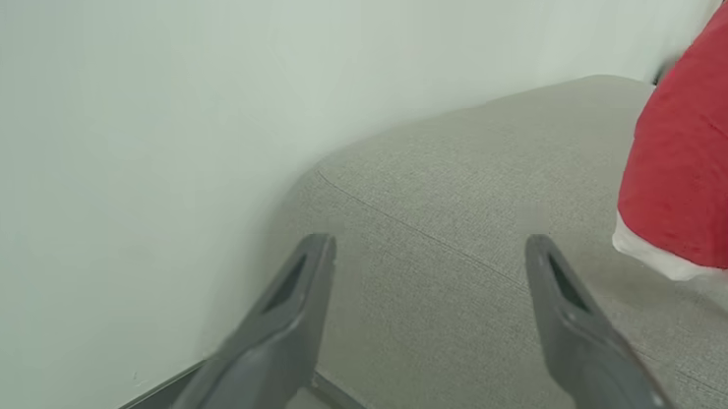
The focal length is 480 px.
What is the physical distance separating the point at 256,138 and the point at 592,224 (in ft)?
1.183

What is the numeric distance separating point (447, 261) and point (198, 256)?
285mm

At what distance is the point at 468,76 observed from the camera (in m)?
0.806

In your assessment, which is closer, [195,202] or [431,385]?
[431,385]

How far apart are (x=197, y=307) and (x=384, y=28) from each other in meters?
0.408

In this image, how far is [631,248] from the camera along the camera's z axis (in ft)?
1.099

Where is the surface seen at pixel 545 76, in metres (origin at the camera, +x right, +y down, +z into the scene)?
(0.422, -0.299, 1.076)

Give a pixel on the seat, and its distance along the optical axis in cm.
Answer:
[461,180], 48.2 cm

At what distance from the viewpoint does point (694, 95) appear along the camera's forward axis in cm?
29.8

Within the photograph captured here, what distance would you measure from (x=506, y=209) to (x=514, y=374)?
15.3 centimetres

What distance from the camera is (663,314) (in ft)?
1.131

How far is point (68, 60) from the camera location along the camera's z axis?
37.5cm

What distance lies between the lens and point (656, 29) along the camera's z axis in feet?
5.490

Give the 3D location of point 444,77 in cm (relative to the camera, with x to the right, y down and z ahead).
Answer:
(12.8, -20.0, 75.2)

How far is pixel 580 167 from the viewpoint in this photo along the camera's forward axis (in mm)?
520

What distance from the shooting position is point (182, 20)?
425 millimetres

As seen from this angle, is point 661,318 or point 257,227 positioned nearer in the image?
point 661,318
